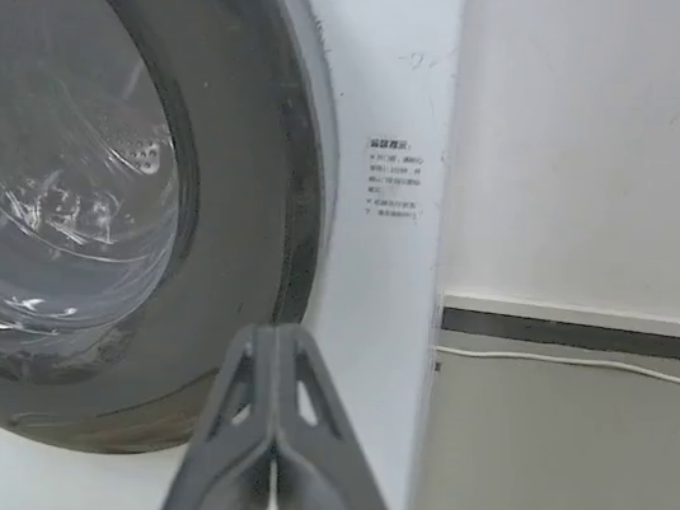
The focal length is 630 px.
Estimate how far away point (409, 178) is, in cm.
34.6
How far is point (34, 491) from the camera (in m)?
0.660
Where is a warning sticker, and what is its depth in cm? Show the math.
Pixel: (390, 158)
Endpoints: (393, 217), (395, 138)
Size in the image = sqrt((395 - 393)**2 + (217 - 138)**2) = 79 px
Real size ~ 4.4 cm
Depth = focal length * real size / size in the image = 630 * 4.4 / 79 = 35.1 cm
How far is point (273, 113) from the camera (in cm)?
30.6
